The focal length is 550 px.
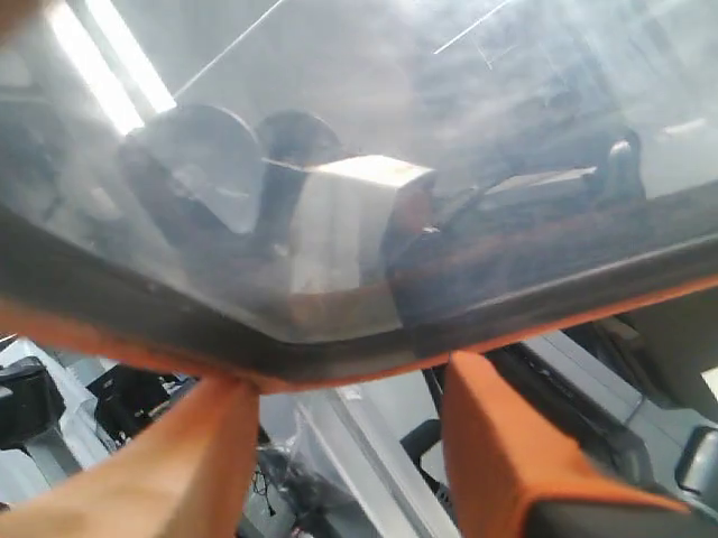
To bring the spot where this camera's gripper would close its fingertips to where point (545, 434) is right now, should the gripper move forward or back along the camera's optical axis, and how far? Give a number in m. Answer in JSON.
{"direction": "back", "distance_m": 0.035}

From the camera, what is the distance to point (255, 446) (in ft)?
0.378

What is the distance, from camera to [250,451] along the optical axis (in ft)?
0.367

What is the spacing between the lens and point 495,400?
0.095 metres

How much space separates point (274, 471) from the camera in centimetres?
16.0

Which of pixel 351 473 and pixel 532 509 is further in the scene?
pixel 351 473

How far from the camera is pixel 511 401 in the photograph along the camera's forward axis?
0.095 m

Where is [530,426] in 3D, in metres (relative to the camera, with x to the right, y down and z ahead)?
(0.027, 0.028, 0.087)

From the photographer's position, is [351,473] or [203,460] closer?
[203,460]

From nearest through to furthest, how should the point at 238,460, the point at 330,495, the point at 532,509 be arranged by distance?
the point at 532,509 → the point at 238,460 → the point at 330,495

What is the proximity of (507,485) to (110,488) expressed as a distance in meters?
0.053

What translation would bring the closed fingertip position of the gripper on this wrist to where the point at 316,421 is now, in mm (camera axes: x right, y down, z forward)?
(-12, 21, 45)

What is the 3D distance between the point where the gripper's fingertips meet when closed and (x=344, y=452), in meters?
0.058

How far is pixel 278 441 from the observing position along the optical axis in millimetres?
161

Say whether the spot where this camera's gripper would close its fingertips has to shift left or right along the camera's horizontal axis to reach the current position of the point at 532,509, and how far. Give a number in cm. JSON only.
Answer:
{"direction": "right", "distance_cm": 2.3}

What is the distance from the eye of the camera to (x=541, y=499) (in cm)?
6.8

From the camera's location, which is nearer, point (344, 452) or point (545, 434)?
point (545, 434)

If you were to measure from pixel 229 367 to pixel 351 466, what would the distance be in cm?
8.1

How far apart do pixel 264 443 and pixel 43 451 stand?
0.664 metres

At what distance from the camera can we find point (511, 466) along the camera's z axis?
3.11 inches

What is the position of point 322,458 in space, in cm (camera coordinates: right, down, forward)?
(-1.0, 6.2, 16.2)

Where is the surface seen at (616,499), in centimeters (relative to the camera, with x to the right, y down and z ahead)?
(3.2, 3.1, 6.8)

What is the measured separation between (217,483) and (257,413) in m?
0.028

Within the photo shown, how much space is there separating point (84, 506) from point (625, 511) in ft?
0.204

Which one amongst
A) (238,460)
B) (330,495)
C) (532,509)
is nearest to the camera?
(532,509)

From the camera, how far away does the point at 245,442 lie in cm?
10.7
